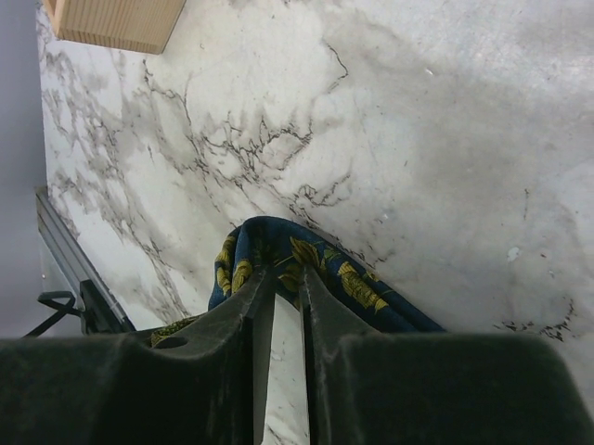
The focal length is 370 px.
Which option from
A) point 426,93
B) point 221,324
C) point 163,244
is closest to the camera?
point 221,324

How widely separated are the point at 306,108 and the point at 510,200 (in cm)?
8.0

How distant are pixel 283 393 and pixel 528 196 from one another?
14.7 cm

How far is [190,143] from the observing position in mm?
204

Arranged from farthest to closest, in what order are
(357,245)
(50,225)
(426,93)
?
(50,225) > (357,245) > (426,93)

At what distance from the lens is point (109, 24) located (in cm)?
17.8

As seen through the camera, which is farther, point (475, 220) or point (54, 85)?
point (54, 85)

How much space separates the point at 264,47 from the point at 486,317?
132 millimetres

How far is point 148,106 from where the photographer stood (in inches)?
9.13

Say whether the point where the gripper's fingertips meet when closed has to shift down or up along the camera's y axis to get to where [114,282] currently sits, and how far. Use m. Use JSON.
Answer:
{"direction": "down", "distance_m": 0.034}

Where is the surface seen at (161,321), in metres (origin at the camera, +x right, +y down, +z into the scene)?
(-0.105, 0.073, 0.276)

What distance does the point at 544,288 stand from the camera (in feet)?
0.32

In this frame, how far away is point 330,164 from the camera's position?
0.14 m

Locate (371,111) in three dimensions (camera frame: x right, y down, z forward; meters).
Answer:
(0.024, -0.038, 0.123)

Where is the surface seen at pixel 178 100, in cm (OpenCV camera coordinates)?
(-6.9, -7.1, 20.6)

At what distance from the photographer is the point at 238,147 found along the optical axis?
176 millimetres

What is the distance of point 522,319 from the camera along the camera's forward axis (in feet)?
0.33

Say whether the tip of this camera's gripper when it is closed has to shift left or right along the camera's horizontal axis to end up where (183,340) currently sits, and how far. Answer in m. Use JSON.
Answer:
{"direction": "left", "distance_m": 0.018}

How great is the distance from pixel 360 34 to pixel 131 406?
12.2 centimetres

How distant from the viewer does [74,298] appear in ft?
1.37

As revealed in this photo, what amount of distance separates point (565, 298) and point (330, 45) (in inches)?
4.24

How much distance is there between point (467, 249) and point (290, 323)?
0.300ft

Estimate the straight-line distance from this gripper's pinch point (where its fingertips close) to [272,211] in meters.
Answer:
0.03

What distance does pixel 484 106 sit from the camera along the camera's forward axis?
3.88 inches

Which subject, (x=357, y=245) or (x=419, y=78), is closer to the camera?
(x=419, y=78)

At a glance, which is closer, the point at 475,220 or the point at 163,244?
the point at 475,220

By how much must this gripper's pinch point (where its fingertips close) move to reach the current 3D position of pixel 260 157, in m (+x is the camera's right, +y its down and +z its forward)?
(-0.012, -0.050, 0.017)
